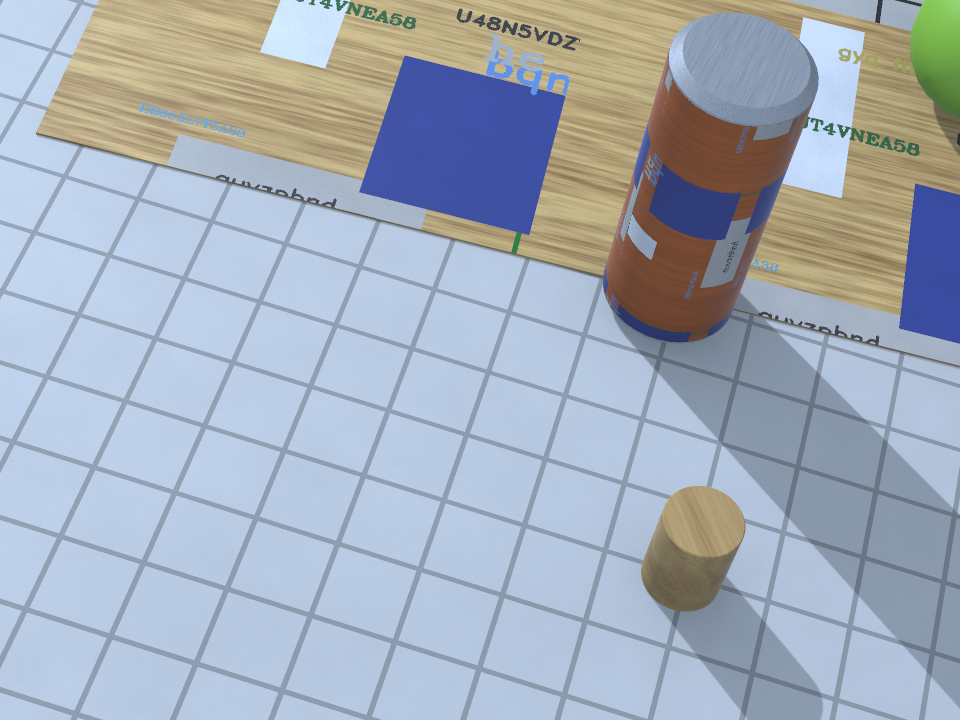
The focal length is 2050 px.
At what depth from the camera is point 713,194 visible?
725mm

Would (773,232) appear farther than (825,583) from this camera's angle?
Yes

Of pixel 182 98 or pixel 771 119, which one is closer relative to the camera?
pixel 771 119

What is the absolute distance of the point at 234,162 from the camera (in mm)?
826

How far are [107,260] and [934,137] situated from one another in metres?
0.358

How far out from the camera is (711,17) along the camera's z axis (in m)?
0.717

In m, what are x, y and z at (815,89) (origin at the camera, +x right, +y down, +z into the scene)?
(0.116, -0.093, 0.708)

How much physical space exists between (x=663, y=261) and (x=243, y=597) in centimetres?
19.7

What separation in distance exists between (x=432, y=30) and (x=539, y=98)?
0.057 m

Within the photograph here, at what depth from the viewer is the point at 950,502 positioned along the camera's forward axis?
0.776m

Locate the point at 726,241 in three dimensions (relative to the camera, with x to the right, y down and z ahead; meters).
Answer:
(0.090, -0.043, 0.747)

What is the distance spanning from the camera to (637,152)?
858mm

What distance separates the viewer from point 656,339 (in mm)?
795

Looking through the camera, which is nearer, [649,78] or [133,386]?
[133,386]

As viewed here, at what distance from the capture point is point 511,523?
74.4 centimetres

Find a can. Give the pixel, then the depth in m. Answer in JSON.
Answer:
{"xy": [707, 174], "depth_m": 0.718}

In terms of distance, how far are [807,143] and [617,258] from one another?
136 mm

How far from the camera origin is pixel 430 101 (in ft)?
2.819
